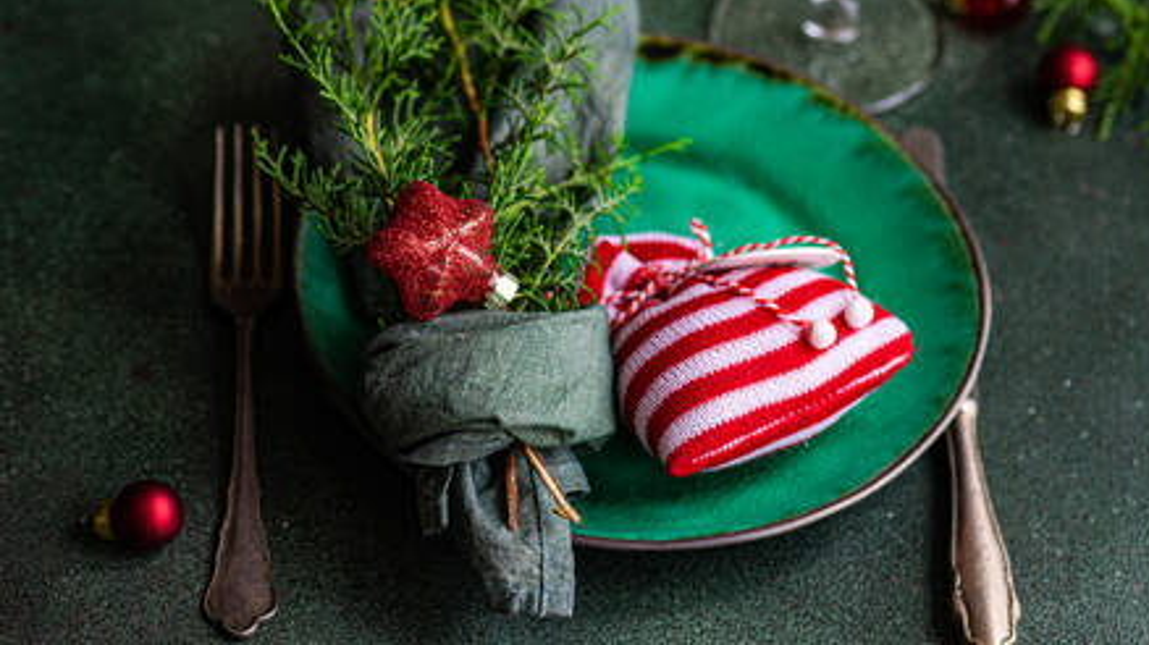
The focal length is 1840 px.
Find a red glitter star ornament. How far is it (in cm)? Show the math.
Pixel: (439, 253)
Edges: (394, 205), (483, 300)
Apparent span = √((483 − 394)² + (300 − 205)²) = 130 px
Real span ≈ 3.6 cm
Depth = focal length × real span / apparent span = 1840 × 3.6 / 130 = 51.0 cm
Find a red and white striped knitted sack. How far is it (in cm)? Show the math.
Pixel: (735, 347)
Edges: (612, 326), (903, 365)
Apparent span = √((903 − 612)² + (365 − 326)²) = 294 px
Real span ≈ 8.4 cm
Depth = focal length × real span / apparent span = 1840 × 8.4 / 294 = 52.6 cm
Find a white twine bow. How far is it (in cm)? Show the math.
Pixel: (701, 273)
Edges: (607, 297), (859, 292)
Apparent span = √((859 − 607)² + (297 − 292)²) = 252 px
Real span ≈ 7.7 cm
Depth = focal length × real span / apparent span = 1840 × 7.7 / 252 = 56.2 cm
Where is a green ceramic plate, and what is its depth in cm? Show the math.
Pixel: (759, 197)
Edges: (334, 386), (969, 239)
Apparent span = √((969 − 334)² + (386 − 239)²) = 652 px
Real span ≈ 20.9 cm
Depth = focal length × real span / apparent span = 1840 × 20.9 / 652 = 59.0 cm
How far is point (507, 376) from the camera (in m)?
0.506
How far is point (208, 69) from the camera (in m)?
0.682
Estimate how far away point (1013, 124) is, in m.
0.671
